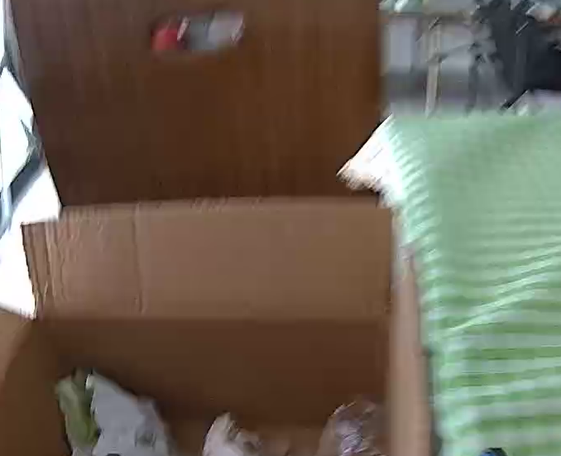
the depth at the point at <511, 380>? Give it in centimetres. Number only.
21.5

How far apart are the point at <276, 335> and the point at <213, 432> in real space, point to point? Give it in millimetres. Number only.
148

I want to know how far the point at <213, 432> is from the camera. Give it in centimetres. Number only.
45.4

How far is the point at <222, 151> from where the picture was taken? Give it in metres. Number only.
0.544

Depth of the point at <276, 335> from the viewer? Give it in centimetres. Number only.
37.8

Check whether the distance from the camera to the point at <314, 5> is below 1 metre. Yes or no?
Yes

